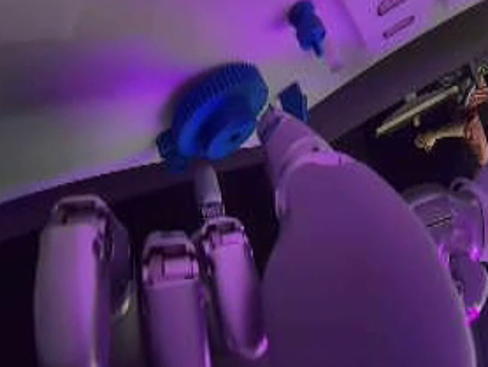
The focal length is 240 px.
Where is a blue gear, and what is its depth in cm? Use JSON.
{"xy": [215, 109], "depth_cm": 12.3}
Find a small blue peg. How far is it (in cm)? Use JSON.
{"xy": [304, 21], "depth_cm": 9.7}
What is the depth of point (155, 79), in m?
0.10
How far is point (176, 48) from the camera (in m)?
0.09
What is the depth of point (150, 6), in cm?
5.9
